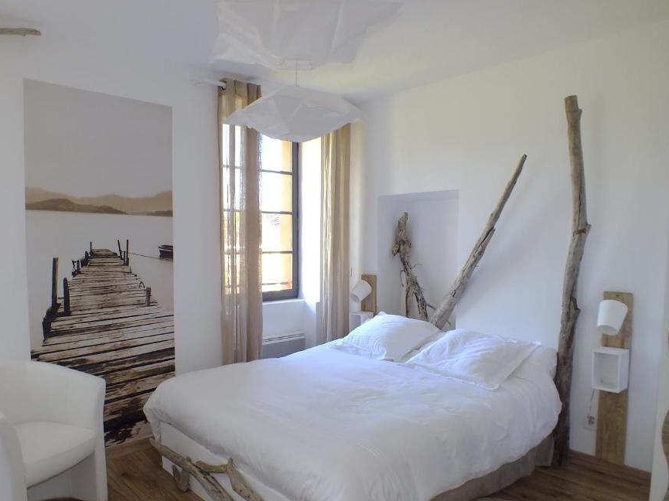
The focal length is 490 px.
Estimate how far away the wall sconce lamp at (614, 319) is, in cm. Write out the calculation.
Opposite edges: (612, 299), (612, 335)
True span ~ 20.3 cm
Span in the image = 335 - 299 = 36 px
Distance from the camera = focal length * true span / span in the image = 490 * 20.3 / 36 = 276.3 cm
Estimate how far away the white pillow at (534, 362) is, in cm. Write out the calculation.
Opposite edges: (512, 374), (555, 374)
True span ~ 26.2 cm
Span in the image = 555 - 512 = 43 px
Distance from the camera = focal length * true span / span in the image = 490 * 26.2 / 43 = 298.6 cm
